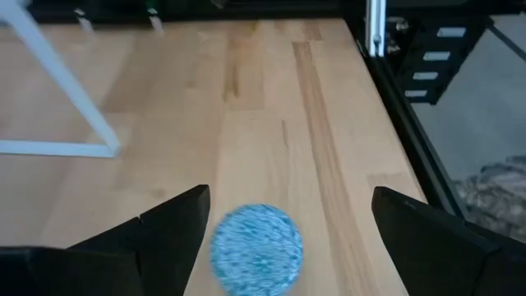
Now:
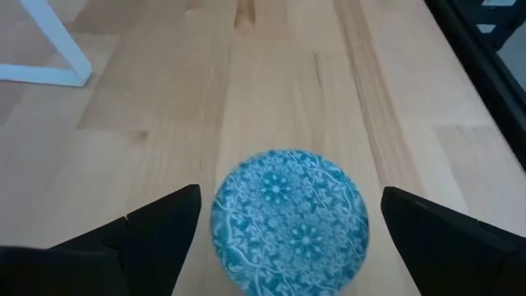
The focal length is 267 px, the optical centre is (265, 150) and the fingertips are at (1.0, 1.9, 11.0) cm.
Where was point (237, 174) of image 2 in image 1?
[225, 221]
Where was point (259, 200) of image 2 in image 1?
[238, 237]
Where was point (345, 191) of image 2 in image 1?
[289, 231]
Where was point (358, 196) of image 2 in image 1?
[298, 233]
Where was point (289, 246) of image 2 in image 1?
[254, 265]
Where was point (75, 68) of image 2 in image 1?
[107, 143]
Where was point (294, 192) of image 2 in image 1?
[259, 232]
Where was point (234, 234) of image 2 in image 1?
[223, 259]
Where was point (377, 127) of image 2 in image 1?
[326, 178]
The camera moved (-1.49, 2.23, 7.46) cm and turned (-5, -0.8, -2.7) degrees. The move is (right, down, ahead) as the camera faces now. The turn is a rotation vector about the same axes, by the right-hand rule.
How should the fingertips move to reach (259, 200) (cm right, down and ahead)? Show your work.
In image 1: (238, 237)
Lens distortion: small
With the camera's turn undone = (238, 237) rotated by (5, 0.8, 2.7) degrees = (239, 211)
Disparity in x = 239 - 259 = -20 px
Pixels from centre = 239 - 265 = -26 px
Depth = (focal length * move right - pixels from centre * move ahead) / disparity = (267 * (-1.49) - (-26) * 7.46) / (-20) = (-397.83 - (-193.96)) / (-20) = -203.87 / (-20) = 10.2 cm
Right of the camera = (x - centre x) * depth / focal length = (259 - 265) * 10.2 / 267 = -0.2 cm
Down from the camera = (y - centre y) * depth / focal length = (200 - 150) * 10.2 / 267 = 1.9 cm
From the fingertips = (right, down, depth) - fingertips = (-0.2, 1.9, 10.2) - (1.0, 1.9, 11.0) = (-1.2, 0.0, -0.8) cm
Would closing now pinch that exact spot? yes
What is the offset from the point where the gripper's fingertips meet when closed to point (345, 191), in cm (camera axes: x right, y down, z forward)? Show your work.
In image 1: (289, 231)
Lens distortion: small
With the camera's turn undone = (289, 231) rotated by (5, 0.8, 2.7) degrees = (289, 207)
Disparity in x = 289 - 345 = -56 px
Pixels from centre = 289 - 265 = 24 px
Depth = (focal length * move right - pixels from centre * move ahead) / disparity = (267 * (-1.49) - 24 * 7.46) / (-56) = (-397.83 - 179.04) / (-56) = -576.87 / (-56) = 10.3 cm
Right of the camera = (x - centre x) * depth / focal length = (345 - 265) * 10.3 / 267 = 3.1 cm
Down from the camera = (y - centre y) * depth / focal length = (191 - 150) * 10.3 / 267 = 1.6 cm
From the fingertips = (right, down, depth) - fingertips = (3.1, 1.6, 10.3) - (1.0, 1.9, 11.0) = (2.1, -0.3, -0.7) cm
Would closing now pinch that exact spot? maybe
